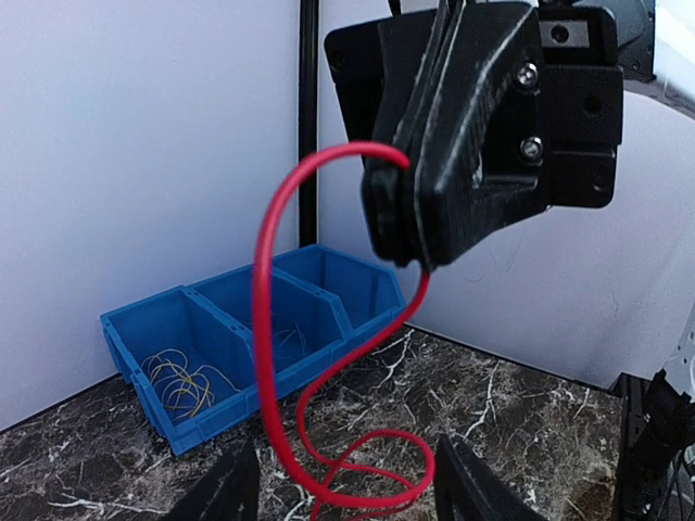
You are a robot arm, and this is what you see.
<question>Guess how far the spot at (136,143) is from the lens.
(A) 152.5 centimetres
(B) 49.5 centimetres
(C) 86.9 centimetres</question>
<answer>B</answer>
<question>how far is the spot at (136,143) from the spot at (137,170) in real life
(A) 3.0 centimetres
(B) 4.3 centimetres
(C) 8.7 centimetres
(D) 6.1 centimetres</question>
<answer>B</answer>
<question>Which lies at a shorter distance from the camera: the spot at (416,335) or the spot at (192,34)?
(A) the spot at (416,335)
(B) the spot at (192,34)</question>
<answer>B</answer>
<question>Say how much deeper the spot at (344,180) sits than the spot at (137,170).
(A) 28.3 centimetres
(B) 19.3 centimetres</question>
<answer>A</answer>
